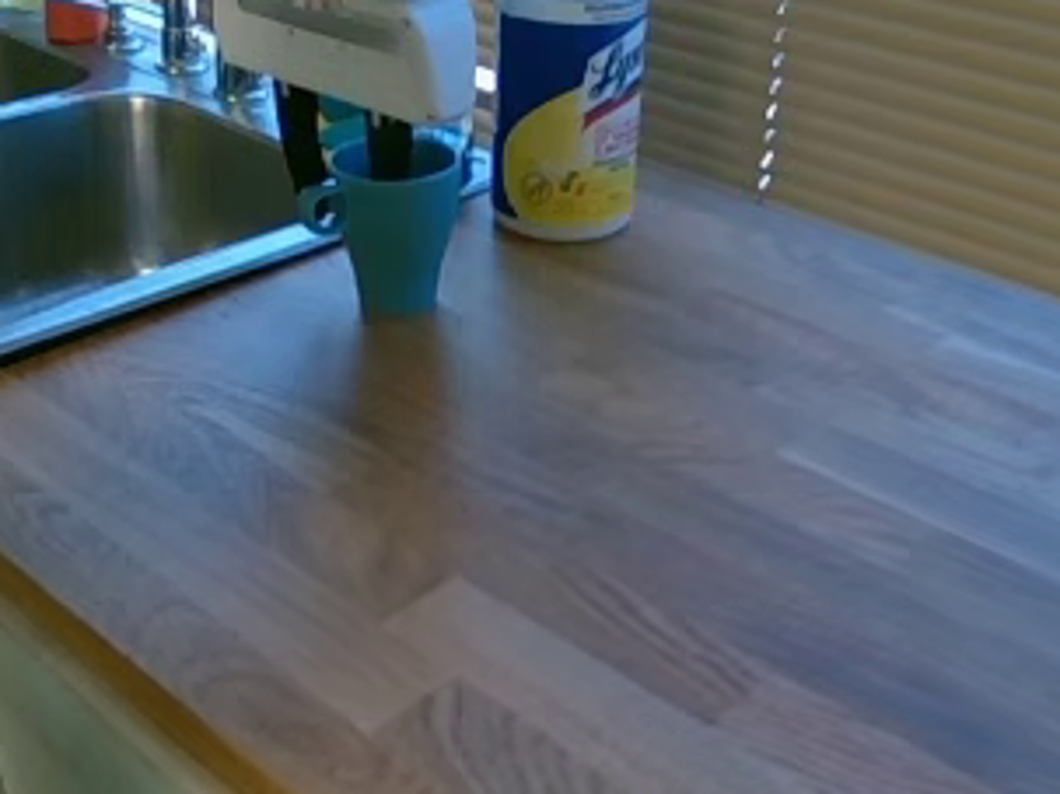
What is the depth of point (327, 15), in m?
0.815
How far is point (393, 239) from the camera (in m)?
0.877
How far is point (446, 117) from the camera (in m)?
0.785
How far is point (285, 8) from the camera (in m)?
0.838
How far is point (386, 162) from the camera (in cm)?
84.0
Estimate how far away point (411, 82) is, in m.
0.786
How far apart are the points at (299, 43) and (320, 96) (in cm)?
5.2
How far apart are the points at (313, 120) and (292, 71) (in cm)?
4.2
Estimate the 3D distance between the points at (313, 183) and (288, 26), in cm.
10.9
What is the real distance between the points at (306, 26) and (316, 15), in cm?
1.1
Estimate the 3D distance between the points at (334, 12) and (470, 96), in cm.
9.8
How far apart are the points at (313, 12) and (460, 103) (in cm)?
11.4
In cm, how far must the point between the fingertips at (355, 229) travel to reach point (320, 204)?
3.4
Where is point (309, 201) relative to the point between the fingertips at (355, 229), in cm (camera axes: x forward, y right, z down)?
0.7, -3.1, -2.0
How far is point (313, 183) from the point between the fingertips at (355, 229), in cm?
4.2
